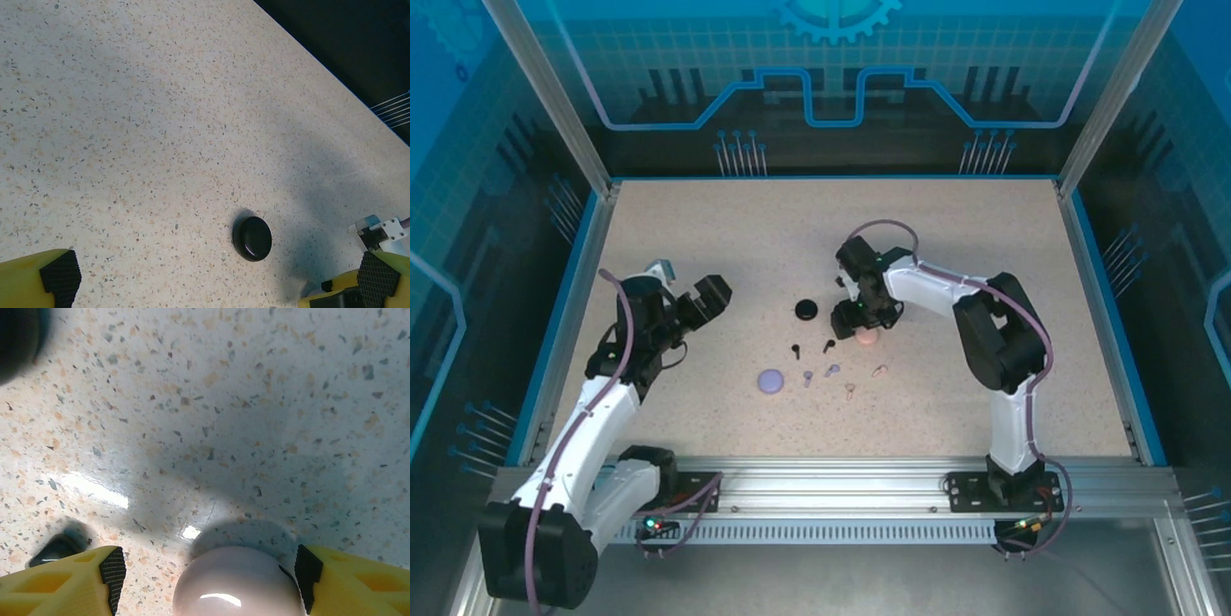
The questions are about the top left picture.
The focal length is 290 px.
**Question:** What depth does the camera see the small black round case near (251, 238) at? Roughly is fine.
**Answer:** About 31 cm.

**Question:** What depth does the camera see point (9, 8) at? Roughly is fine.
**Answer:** About 25 cm.

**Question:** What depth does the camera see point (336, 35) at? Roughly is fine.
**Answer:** About 56 cm.

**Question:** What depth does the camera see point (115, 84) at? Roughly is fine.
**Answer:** About 29 cm.

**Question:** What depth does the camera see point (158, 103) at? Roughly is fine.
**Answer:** About 31 cm.

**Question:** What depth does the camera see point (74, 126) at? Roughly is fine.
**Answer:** About 25 cm.

